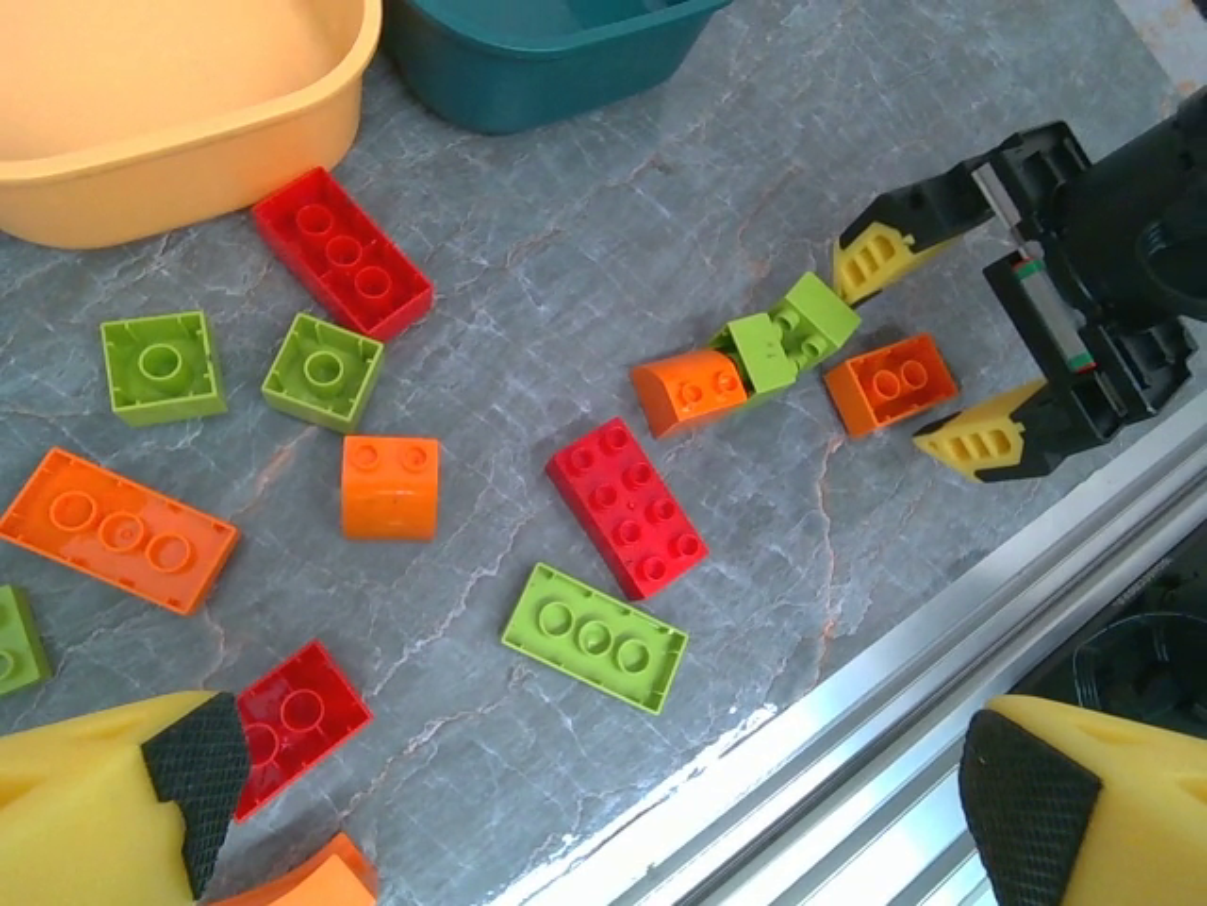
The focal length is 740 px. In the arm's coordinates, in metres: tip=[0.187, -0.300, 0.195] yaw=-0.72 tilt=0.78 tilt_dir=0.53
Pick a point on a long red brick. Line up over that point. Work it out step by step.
Long red brick: at (344, 250)
Where the gripper would land: (456, 692)
Offset right in the image ≈ -0.050 m
Offset up in the image ≈ 0.158 m
Image right, in the arm's axes = (cos(yaw), sin(yaw)) = (cos(-0.72), sin(-0.72)) = (0.752, -0.659)
Image up, in the arm's axes = (-sin(yaw), cos(yaw)) = (0.659, 0.752)
Move = offset right × image right + offset up × image up = -0.050 × (0.752, -0.659) + 0.158 × (0.659, 0.752) = (0.067, 0.152) m
Goal = tip + move = (0.187, -0.300) + (0.067, 0.152) = (0.254, -0.148) m
Length of the move = √(0.067² + 0.152²) = 0.166 m
Lined up already (within 0.02 m)? 0.166 ≥ 0.02, so no
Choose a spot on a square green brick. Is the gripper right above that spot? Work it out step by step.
Square green brick: at (161, 367)
Where the gripper would land: (456, 692)
Offset right in the image ≈ -0.106 m
Offset up in the image ≈ 0.108 m
Image right, in the arm's axes = (cos(yaw), sin(yaw)) = (cos(-0.72), sin(-0.72)) = (0.752, -0.659)
Image up, in the arm's axes = (-sin(yaw), cos(yaw)) = (0.659, 0.752)
Move = offset right × image right + offset up × image up = -0.106 × (0.752, -0.659) + 0.108 × (0.659, 0.752) = (-0.009, 0.151) m
Goal = tip + move = (0.187, -0.300) + (-0.009, 0.151) = (0.178, -0.149) m
Length of the move = √((-0.009)² + 0.151²) = 0.151 m
Lined up (within 0.02 m)? 0.151 ≥ 0.02, so no
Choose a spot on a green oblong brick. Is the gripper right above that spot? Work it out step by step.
Green oblong brick: at (591, 637)
Where the gripper would land: (456, 692)
Offset right in the image ≈ 0.047 m
Offset up in the image ≈ 0.019 m
Image right, in the arm's axes = (cos(yaw), sin(yaw)) = (cos(-0.72), sin(-0.72)) = (0.752, -0.659)
Image up, in the arm's axes = (-sin(yaw), cos(yaw)) = (0.659, 0.752)
Move = offset right × image right + offset up × image up = 0.047 × (0.752, -0.659) + 0.019 × (0.659, 0.752) = (0.048, -0.017) m
Goal = tip + move = (0.187, -0.300) + (0.048, -0.017) = (0.235, -0.317) m
Length of the move = √(0.048² + (-0.017)²) = 0.051 m
Lined up (within 0.02 m)? 0.051 ≥ 0.02, so no
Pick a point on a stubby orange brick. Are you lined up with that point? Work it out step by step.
Stubby orange brick: at (391, 484)
Where the gripper would land: (456, 692)
Offset right in the image ≈ -0.027 m
Offset up in the image ≈ 0.068 m
Image right, in the arm's axes = (cos(yaw), sin(yaw)) = (cos(-0.72), sin(-0.72)) = (0.752, -0.659)
Image up, in the arm's axes = (-sin(yaw), cos(yaw)) = (0.659, 0.752)
Move = offset right × image right + offset up × image up = -0.027 × (0.752, -0.659) + 0.068 × (0.659, 0.752) = (0.025, 0.069) m
Goal = tip + move = (0.187, -0.300) + (0.025, 0.069) = (0.212, -0.231) m
Length of the move = √(0.025² + 0.069²) = 0.073 m
Lined up (within 0.02 m)? 0.073 ≥ 0.02, so no
